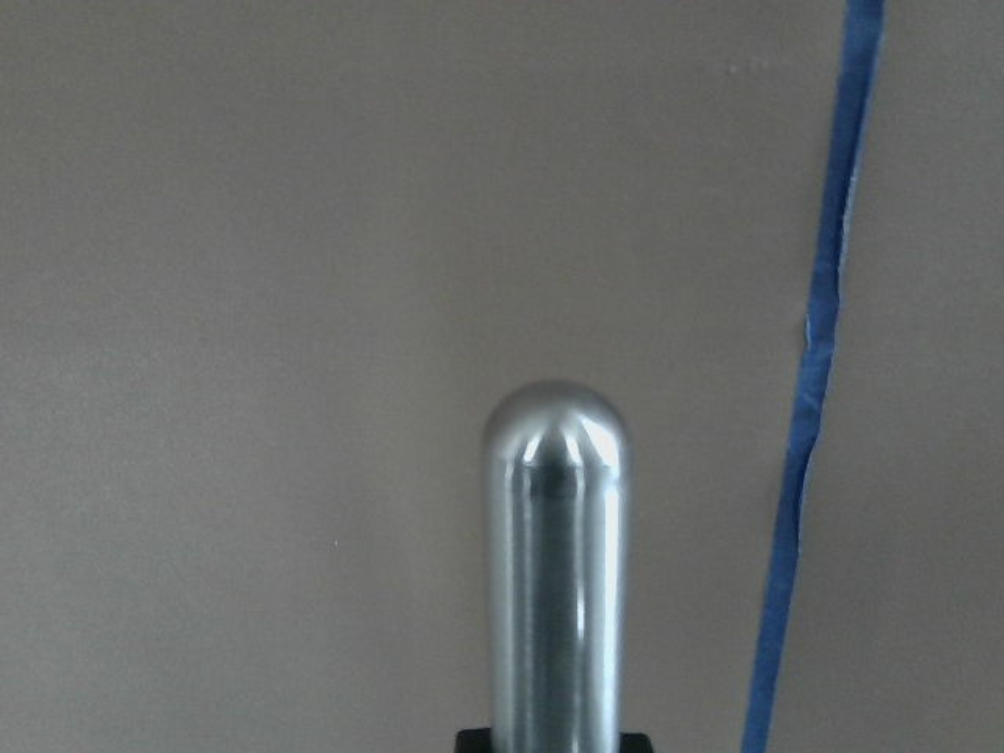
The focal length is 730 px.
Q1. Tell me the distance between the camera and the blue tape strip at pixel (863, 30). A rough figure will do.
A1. 19 centimetres

